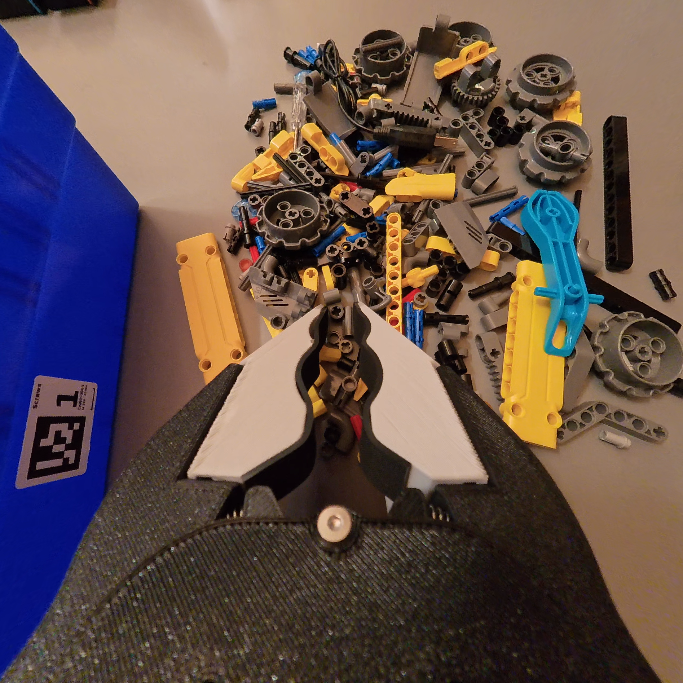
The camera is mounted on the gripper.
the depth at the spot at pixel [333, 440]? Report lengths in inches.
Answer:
5.4 inches
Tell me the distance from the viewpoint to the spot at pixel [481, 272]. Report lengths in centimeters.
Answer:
16.2 centimeters
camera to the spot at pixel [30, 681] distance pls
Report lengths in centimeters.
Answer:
3.9 centimeters
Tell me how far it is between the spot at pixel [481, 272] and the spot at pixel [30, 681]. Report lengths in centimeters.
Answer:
19.1 centimeters
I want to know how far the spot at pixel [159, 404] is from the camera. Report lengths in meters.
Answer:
0.151 meters
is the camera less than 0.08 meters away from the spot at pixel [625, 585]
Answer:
No
